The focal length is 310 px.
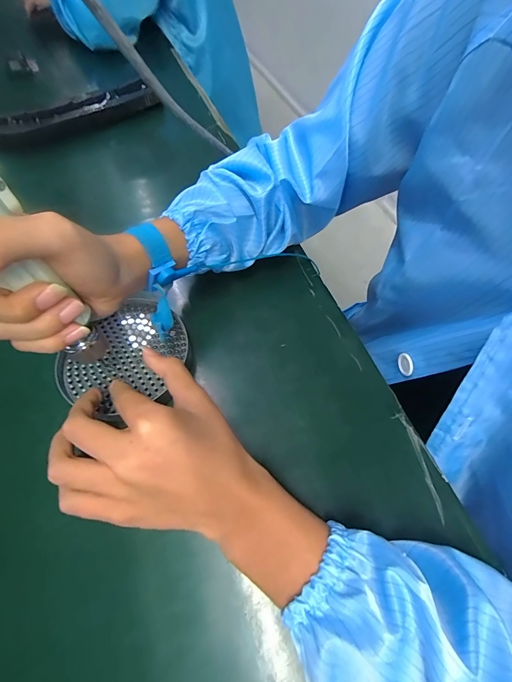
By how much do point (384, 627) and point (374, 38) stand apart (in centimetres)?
37.2

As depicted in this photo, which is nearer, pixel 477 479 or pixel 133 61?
pixel 133 61

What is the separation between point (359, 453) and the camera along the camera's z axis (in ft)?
0.83

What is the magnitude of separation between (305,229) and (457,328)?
0.19m

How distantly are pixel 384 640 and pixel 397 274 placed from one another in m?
0.25

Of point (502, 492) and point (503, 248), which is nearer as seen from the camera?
point (503, 248)

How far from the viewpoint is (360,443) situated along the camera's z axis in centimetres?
25.7

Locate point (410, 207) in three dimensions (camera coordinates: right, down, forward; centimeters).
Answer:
(13.1, -11.4, 26.6)

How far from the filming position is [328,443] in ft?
0.84

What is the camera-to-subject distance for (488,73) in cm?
16.9

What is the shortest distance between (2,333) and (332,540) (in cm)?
22.9

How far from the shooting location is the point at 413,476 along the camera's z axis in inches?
9.73

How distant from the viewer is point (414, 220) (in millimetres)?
263

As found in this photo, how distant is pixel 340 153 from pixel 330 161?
0.40 inches

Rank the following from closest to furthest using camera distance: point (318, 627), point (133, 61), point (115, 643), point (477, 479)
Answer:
point (318, 627) < point (133, 61) < point (477, 479) < point (115, 643)

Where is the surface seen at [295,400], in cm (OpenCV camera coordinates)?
(3.5, 5.3, 27.7)

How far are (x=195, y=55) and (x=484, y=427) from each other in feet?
3.26

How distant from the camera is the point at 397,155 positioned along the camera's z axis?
0.851 feet

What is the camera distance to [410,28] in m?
0.20

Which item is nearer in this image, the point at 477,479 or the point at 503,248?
the point at 503,248

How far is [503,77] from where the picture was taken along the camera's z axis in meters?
0.16

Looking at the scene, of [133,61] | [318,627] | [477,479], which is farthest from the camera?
[477,479]

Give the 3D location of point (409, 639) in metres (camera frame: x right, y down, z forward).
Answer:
(0.075, 0.146, 0.153)
